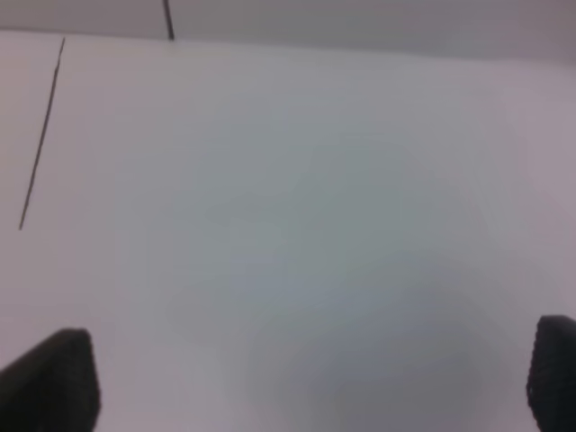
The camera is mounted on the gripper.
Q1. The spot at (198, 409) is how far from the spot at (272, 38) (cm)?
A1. 31.1cm

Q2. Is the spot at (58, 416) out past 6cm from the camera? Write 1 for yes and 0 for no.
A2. 1

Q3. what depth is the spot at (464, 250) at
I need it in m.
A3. 0.427m

